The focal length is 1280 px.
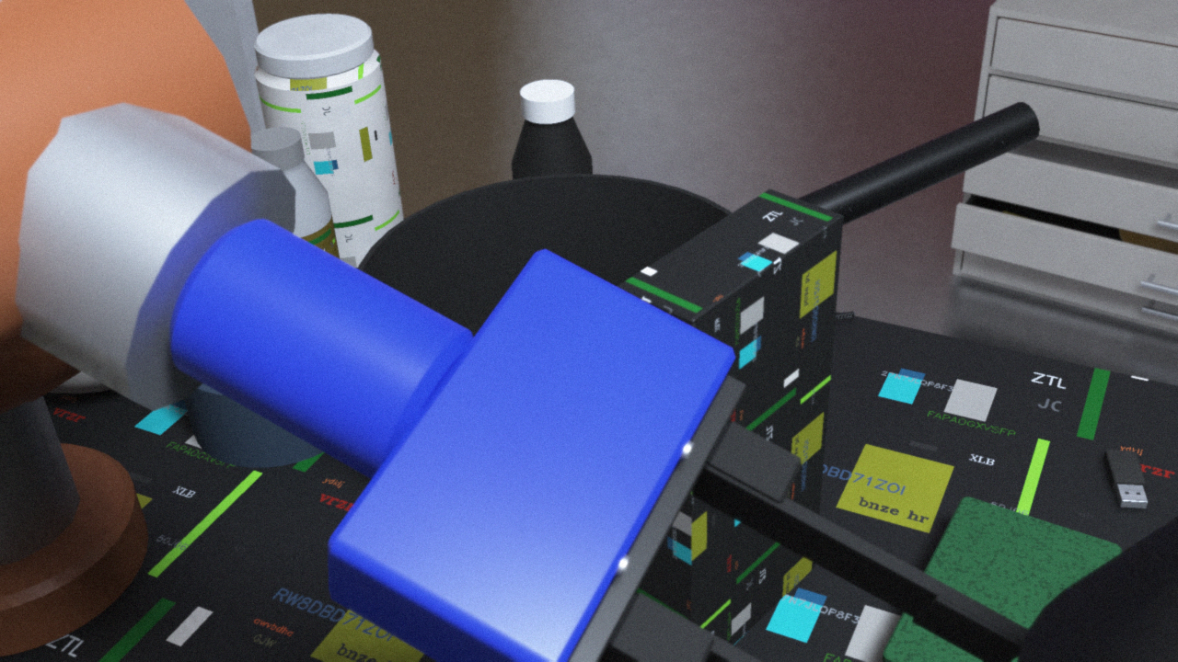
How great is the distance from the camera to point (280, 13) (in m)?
3.749

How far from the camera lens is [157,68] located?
0.319m

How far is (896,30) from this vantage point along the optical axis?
3437 millimetres

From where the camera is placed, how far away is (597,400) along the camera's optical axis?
0.303m

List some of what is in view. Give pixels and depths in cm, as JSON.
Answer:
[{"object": "jar", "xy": [335, 119], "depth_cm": 76.9}]

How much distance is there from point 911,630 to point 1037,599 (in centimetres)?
5.9

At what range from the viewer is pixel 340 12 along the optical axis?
373.4cm

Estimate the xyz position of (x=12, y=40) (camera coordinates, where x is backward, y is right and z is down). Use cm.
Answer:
(-30.0, -13.6, -6.8)

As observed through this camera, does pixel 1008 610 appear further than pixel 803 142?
No

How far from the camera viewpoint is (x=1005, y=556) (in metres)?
0.563

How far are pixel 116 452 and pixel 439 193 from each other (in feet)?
6.994

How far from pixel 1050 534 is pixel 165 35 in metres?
0.435

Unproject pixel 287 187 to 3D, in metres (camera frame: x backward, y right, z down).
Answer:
(-0.330, -0.078, -0.037)

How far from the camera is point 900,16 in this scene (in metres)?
3.523

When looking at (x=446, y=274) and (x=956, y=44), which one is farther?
(x=956, y=44)

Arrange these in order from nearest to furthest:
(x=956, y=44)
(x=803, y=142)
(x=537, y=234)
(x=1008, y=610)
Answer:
(x=1008, y=610) < (x=537, y=234) < (x=803, y=142) < (x=956, y=44)

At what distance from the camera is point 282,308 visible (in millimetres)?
298

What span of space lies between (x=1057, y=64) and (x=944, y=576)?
69.37 inches
